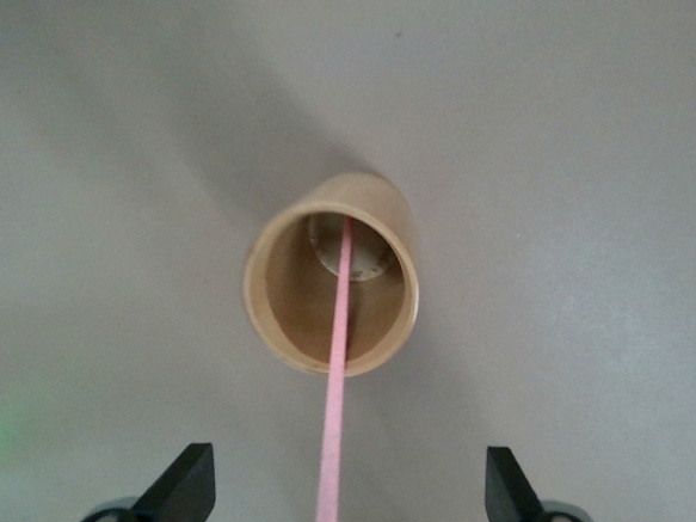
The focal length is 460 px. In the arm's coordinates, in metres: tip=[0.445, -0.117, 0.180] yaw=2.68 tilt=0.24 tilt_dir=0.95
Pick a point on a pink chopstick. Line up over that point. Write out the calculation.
Pink chopstick: pixel (338, 407)
Where the gripper would land: (364, 379)
Gap right in the picture ~ -0.010 m
Gap up in the picture ~ -0.003 m
Picture right, in the arm's axes = (cos(yaw), sin(yaw)) = (cos(2.68), sin(2.68)) = (-0.895, 0.445)
Picture up, in the arm's axes = (-sin(yaw), cos(yaw)) = (-0.445, -0.895)
Move = gap right * picture right + gap up * picture up = -0.010 * (-0.895, 0.445) + (-0.003) * (-0.445, -0.895) = (0.010, -0.002) m
Goal = tip + move = (0.445, -0.117) + (0.010, -0.002) = (0.455, -0.119) m
Distance to move = sqrt(0.010**2 + (-0.002)**2) = 0.010 m
Already lined up (within 0.02 m)? 0.010 < 0.02, so yes
